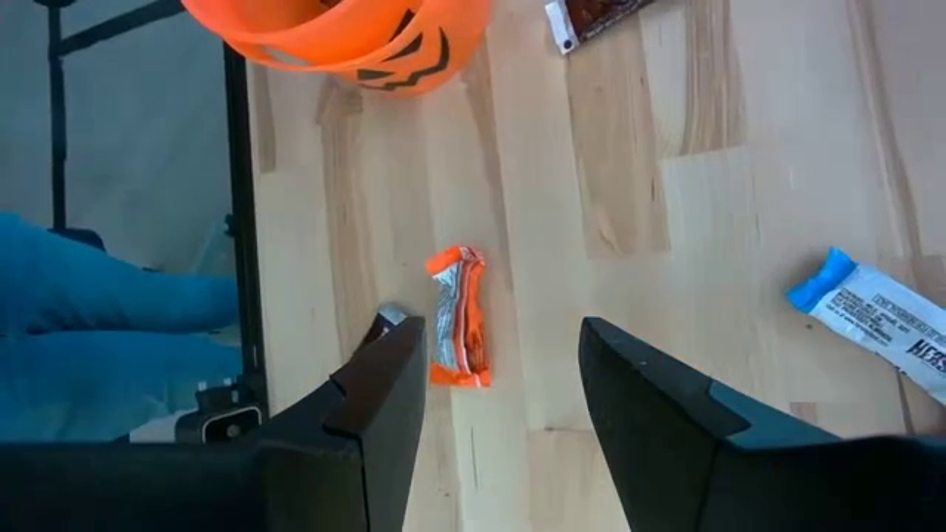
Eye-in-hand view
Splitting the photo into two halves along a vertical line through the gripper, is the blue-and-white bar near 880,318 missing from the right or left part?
left
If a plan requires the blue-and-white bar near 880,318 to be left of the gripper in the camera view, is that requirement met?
no
